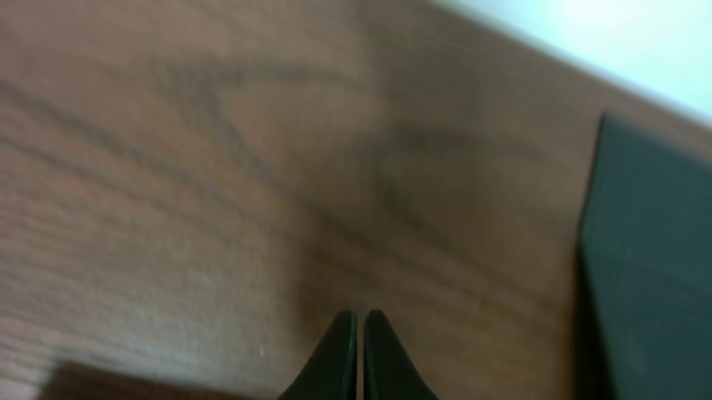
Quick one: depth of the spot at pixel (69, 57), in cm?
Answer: The camera is 15.7 centimetres from the spot at pixel (69, 57).
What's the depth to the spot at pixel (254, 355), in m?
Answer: The spot at pixel (254, 355) sits about 0.150 metres away.
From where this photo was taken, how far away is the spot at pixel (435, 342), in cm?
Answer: The spot at pixel (435, 342) sits about 16.7 centimetres away.
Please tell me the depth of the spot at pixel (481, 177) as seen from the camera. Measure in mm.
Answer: I'd say 189 millimetres.
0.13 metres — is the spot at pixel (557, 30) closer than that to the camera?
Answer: No
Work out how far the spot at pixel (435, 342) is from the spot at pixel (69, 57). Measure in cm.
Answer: About 20.8 centimetres apart.
